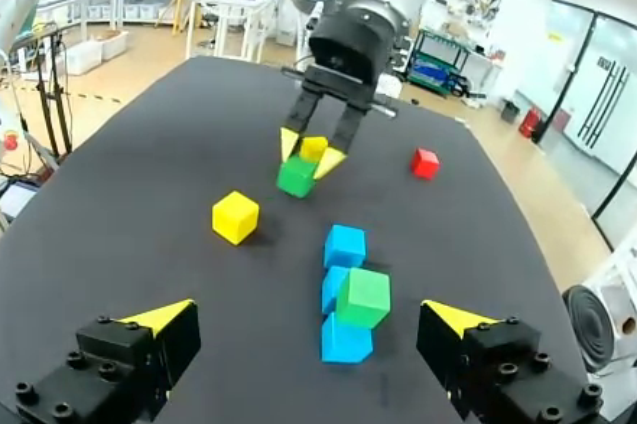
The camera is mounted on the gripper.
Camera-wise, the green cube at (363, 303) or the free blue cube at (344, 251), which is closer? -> The green cube.
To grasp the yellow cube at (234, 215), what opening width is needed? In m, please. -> Around 0.04m.
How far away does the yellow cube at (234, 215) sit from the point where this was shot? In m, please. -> Around 0.25m.
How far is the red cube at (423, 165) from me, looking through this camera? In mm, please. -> Around 428mm.
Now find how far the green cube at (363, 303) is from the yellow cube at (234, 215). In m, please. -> Around 0.13m.
